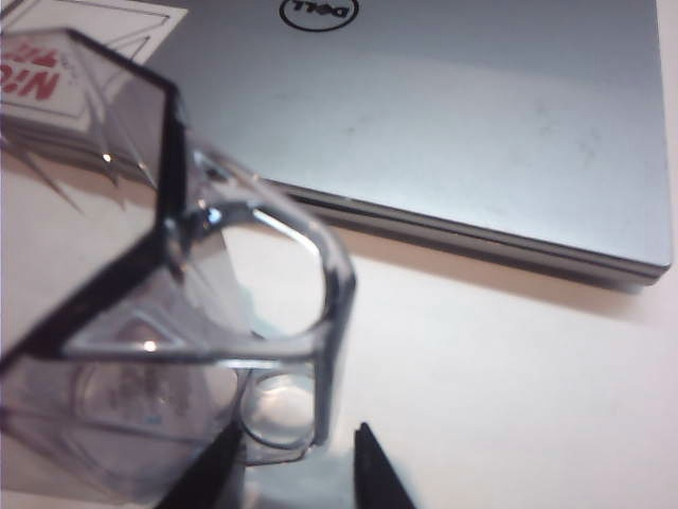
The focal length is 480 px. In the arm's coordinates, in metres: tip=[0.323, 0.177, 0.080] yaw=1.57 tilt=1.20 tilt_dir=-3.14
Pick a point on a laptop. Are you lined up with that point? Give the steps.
Laptop: pixel (488, 127)
Where the gripper would land if lowered straight down: (315, 498)
Error right in the image ≈ 0.064 m
Error up in the image ≈ 0.132 m
Image right, in the arm's axes = (cos(yaw), sin(yaw)) = (cos(1.57), sin(1.57)) = (0.001, 1.000)
Image up, in the arm's axes = (-sin(yaw), cos(yaw)) = (-1.000, 0.001)
Move = error right × image right + error up × image up = 0.064 × (0.001, 1.000) + 0.132 × (-1.000, 0.001) = (-0.132, 0.064) m
Target = tip + move = (0.323, 0.177) + (-0.132, 0.064) = (0.191, 0.241) m
Length of the move = √((-0.132)² + 0.064²) = 0.147 m
Lined up (within 0.02 m)? 0.147 ≥ 0.02, so no
